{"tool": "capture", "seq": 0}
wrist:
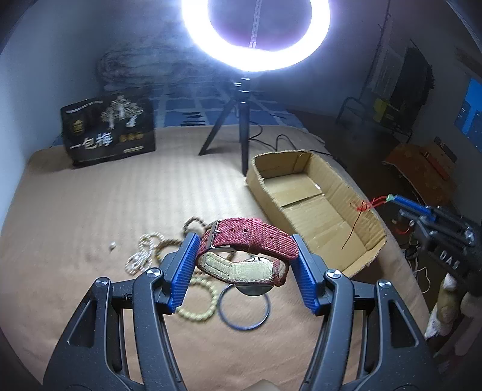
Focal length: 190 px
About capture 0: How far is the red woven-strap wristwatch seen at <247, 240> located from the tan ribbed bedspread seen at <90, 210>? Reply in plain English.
Straight-line distance, the red woven-strap wristwatch seen at <247, 240> to the tan ribbed bedspread seen at <90, 210>: 33.1 centimeters.
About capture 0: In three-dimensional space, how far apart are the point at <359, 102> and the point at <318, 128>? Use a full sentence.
From the point at <359, 102> to the point at <318, 128> it is 57.5 centimeters.
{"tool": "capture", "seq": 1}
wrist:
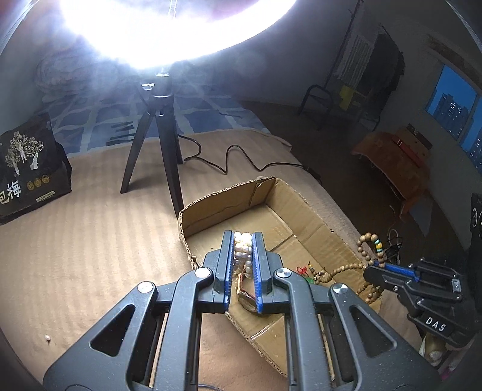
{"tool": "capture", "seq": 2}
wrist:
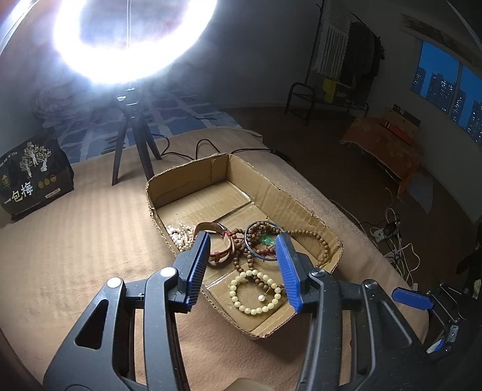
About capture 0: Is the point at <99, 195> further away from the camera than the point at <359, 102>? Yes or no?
no
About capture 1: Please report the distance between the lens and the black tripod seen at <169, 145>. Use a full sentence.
The camera is separated from the black tripod seen at <169, 145> by 21.6 centimeters.
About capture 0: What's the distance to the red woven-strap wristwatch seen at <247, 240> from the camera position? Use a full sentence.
Relative to the camera, the red woven-strap wristwatch seen at <247, 240> sits at a depth of 8.5 centimeters.
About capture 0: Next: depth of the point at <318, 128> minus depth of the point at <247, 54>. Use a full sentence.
The depth gap between the point at <247, 54> and the farther point at <318, 128> is 124.0 centimeters.
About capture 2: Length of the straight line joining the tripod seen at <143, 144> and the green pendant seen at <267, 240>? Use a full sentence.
The distance of the tripod seen at <143, 144> from the green pendant seen at <267, 240> is about 25.9 centimeters.
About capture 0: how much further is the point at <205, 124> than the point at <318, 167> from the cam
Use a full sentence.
The point at <205, 124> is farther from the camera than the point at <318, 167> by 16.9 centimeters.
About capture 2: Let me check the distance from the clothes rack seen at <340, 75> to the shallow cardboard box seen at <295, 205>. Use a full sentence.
The real-world distance between the clothes rack seen at <340, 75> and the shallow cardboard box seen at <295, 205> is approximately 216.4 centimeters.
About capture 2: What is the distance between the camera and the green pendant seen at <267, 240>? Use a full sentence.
The z-distance from the camera to the green pendant seen at <267, 240> is 27.0 centimeters.
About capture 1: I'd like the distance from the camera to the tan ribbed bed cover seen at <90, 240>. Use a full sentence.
The distance from the camera to the tan ribbed bed cover seen at <90, 240> is 19.3 centimeters.
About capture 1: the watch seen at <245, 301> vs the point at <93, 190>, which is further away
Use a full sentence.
Between the watch seen at <245, 301> and the point at <93, 190>, the more distant from the lens is the point at <93, 190>.
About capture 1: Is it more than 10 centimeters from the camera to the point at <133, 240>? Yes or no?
yes
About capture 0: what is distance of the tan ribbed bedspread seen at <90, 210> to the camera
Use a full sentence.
The tan ribbed bedspread seen at <90, 210> is at a depth of 25.7 centimeters.
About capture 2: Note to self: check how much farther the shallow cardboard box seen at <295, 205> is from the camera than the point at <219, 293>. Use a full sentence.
The depth offset of the shallow cardboard box seen at <295, 205> relative to the point at <219, 293> is 6.3 centimeters.
